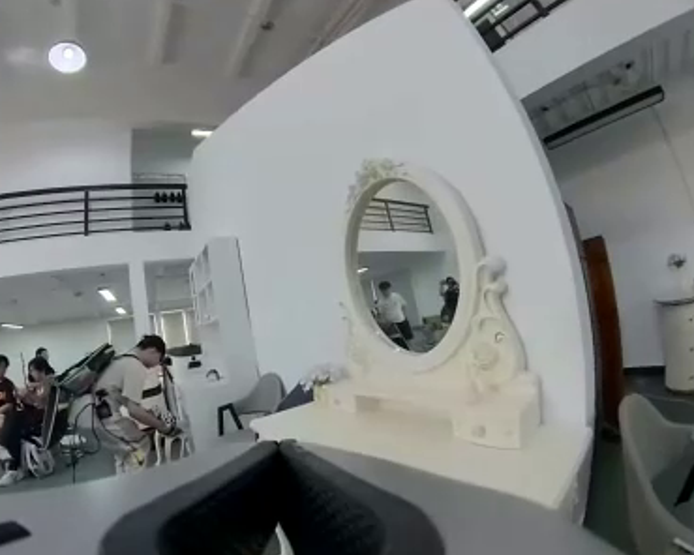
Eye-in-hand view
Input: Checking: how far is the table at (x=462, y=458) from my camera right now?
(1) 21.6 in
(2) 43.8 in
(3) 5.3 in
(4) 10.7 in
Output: (1)
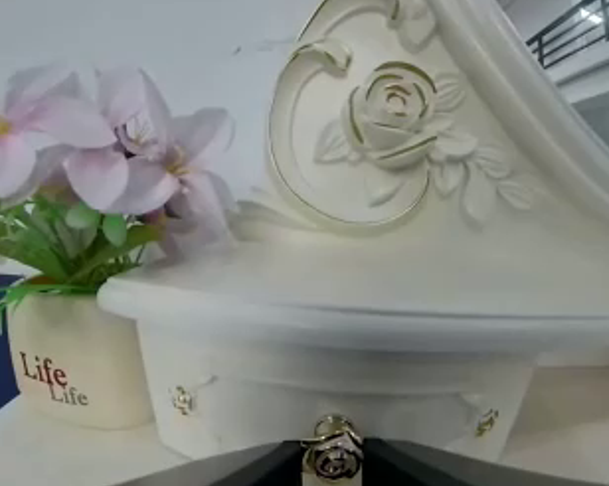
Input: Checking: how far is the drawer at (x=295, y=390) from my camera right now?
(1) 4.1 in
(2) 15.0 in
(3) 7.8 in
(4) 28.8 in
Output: (1)
